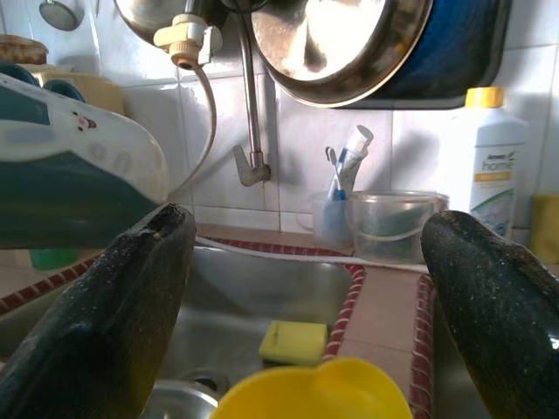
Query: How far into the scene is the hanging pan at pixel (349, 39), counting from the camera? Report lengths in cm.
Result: Approx. 42.7 cm.
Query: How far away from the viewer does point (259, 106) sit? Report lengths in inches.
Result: Approx. 23.0 in.
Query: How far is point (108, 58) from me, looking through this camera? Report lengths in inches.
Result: Approx. 27.1 in.
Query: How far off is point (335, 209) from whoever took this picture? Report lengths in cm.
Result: Approx. 51.5 cm.
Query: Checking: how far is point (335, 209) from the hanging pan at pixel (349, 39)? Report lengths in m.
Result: Approx. 0.228 m.
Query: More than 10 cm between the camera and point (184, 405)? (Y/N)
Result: Y.
